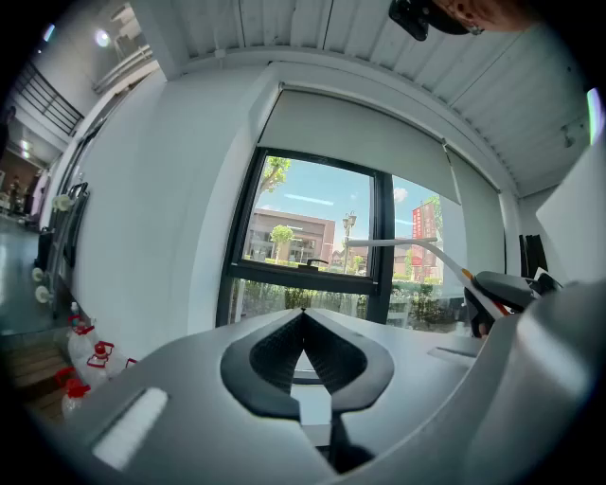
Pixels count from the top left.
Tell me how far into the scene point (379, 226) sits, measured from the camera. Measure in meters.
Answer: Around 0.804 meters.
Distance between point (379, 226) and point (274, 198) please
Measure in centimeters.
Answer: Around 65.6 centimeters.
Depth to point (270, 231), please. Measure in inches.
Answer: Around 31.9 inches.
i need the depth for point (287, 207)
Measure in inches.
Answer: Around 33.1 inches.
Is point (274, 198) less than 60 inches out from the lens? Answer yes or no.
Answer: Yes.
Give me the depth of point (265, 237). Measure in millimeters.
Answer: Around 801 millimeters.
